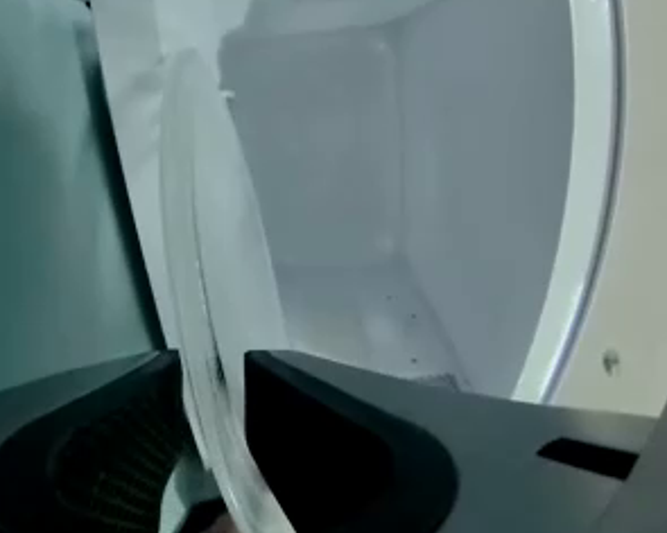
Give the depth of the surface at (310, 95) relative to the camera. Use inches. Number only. 13.3
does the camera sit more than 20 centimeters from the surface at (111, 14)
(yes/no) No.
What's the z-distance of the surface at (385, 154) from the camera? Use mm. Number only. 380
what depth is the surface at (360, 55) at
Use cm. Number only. 32.4
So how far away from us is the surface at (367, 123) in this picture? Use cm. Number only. 36.1
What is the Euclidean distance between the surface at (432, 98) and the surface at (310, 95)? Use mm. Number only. 124
